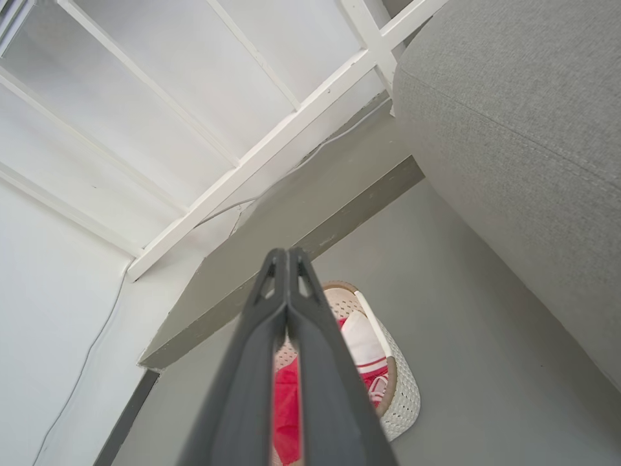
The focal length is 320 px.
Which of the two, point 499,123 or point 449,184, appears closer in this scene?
point 499,123

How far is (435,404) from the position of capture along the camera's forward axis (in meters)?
0.45

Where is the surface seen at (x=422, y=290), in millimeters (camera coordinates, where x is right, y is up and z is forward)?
(193, -100, 569)

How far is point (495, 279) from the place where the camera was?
50.6 centimetres

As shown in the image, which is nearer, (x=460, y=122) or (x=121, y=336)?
(x=460, y=122)

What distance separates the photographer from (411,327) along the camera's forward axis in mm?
542

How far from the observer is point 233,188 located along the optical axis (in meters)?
0.78

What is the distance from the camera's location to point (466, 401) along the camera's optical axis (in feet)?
1.43

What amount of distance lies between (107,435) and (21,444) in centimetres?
21.0

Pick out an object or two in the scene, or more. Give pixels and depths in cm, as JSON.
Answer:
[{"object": "basket", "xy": [402, 394], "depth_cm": 38.5}]

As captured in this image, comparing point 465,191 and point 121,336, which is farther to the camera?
point 121,336

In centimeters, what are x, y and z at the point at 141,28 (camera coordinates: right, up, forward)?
(-41.4, 50.6, 72.4)

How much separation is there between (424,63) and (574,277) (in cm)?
26.8

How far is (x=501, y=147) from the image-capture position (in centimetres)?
26.5

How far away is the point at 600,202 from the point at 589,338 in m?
0.15

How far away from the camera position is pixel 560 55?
236 mm

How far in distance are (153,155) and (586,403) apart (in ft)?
3.34

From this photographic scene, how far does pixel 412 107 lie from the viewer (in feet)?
1.29
